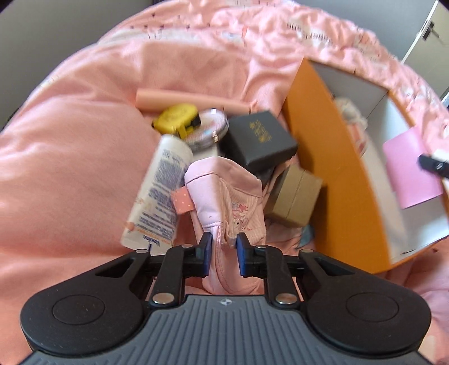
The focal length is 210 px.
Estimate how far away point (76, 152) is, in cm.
13.0
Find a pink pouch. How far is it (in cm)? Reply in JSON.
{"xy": [224, 202], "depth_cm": 15.6}
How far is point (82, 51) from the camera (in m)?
0.243
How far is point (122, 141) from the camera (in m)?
0.167
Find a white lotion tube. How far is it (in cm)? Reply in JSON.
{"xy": [158, 191], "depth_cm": 17.5}
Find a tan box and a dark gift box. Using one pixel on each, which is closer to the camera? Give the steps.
Tan box: at (295, 196), depth: about 21.6 cm
Dark gift box: at (259, 140), depth: about 24.4 cm
Depths: 21.6 < 24.4
Answer: tan box
